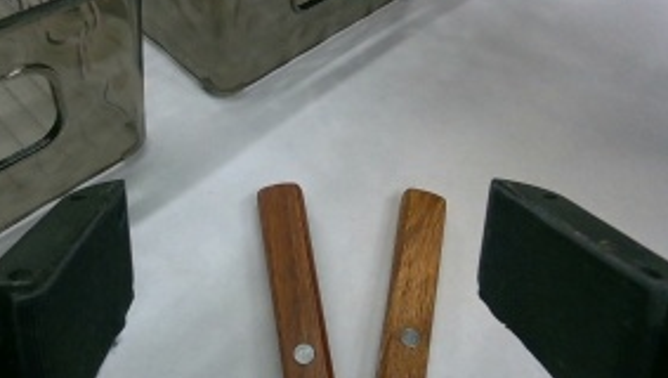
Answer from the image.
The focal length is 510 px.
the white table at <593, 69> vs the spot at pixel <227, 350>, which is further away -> The white table at <593, 69> sits farther back.
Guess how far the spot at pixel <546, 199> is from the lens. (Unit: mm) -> Close to 91 mm.
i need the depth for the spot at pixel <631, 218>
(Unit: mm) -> The depth is 233 mm.
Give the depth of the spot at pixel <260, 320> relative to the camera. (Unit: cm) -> It's roughly 16.3 cm from the lens.
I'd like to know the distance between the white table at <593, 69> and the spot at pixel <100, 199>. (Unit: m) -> They're about 0.284 m apart.
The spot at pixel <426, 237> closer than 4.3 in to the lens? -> no
